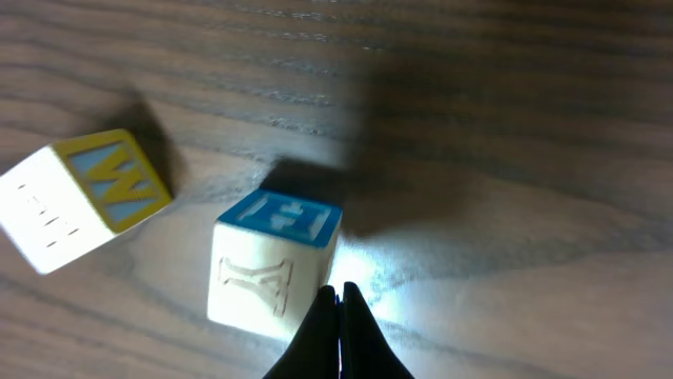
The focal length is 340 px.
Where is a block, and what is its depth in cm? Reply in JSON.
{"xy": [82, 190], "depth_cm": 9.2}
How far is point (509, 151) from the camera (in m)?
0.098
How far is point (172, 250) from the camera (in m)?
0.127
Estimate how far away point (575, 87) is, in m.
0.091
